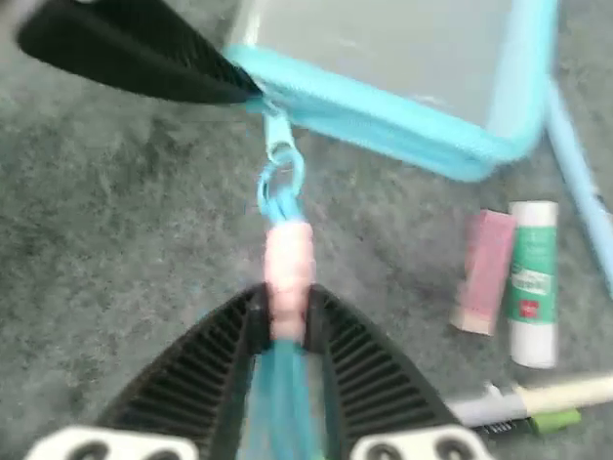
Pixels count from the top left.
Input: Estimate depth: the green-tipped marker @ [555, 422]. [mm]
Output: Roughly 221 mm.
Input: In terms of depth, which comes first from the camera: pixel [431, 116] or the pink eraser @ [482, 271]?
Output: Pixel [431, 116] is closer to the camera.
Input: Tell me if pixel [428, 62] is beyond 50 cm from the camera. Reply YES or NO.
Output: NO
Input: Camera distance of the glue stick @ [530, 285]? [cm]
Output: Maybe 21.0 cm.
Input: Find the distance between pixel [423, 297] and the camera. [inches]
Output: Around 8.7 in.
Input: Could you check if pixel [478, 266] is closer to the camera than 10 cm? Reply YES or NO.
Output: NO
